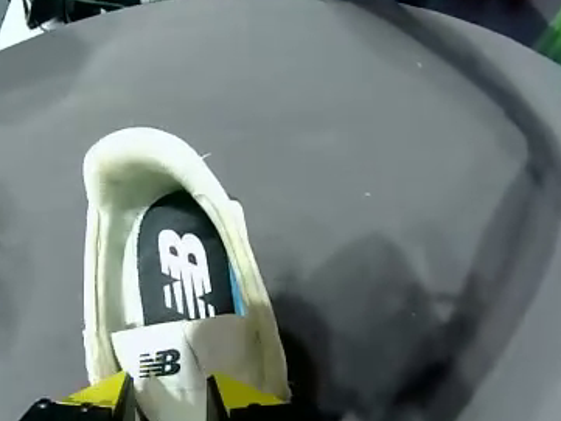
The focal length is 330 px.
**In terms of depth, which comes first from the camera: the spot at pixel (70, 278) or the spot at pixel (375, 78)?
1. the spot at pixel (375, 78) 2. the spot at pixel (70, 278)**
2

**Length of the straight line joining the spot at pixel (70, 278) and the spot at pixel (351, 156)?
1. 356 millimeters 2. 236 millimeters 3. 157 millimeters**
2

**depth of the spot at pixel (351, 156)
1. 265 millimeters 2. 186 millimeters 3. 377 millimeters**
1

